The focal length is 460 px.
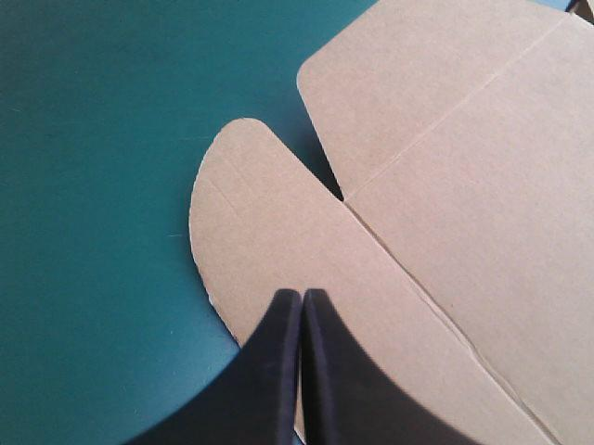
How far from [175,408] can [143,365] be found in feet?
0.099

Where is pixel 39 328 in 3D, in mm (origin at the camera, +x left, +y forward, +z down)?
(148, 267, 74)

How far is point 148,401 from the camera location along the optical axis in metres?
0.249

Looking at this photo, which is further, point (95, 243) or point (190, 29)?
point (190, 29)

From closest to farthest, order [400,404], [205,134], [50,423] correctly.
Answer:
[400,404] → [50,423] → [205,134]

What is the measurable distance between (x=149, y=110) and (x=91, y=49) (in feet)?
0.287

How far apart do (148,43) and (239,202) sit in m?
0.180

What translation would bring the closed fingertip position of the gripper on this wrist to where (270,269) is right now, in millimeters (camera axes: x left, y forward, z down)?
(17, 164, 11)

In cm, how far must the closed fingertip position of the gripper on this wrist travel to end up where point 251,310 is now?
15.7

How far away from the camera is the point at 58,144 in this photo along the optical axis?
0.334m

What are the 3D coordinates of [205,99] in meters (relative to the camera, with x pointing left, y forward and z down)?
(0.071, 0.359, -0.079)

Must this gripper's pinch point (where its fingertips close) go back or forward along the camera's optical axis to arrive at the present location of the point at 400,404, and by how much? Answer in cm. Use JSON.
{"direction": "back", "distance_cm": 5.2}

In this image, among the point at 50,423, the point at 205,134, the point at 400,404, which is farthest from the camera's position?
the point at 205,134

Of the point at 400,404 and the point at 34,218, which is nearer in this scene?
the point at 400,404

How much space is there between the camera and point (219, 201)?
0.311 m

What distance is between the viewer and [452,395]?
249 millimetres

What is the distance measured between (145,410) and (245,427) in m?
0.215

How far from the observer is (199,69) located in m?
0.377

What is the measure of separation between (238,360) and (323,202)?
22.5 centimetres

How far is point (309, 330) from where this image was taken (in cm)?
9.6

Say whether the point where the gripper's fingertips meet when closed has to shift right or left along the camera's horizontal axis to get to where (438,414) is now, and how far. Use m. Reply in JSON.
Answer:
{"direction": "right", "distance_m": 0.072}

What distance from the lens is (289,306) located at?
0.106 meters

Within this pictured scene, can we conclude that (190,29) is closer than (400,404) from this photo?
No

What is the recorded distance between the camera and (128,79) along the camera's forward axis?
369mm

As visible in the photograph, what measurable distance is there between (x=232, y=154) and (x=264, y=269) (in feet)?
0.292

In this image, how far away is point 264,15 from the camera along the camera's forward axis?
41.2 cm

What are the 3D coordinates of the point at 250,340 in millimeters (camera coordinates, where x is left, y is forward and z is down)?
(9, 92, 28)
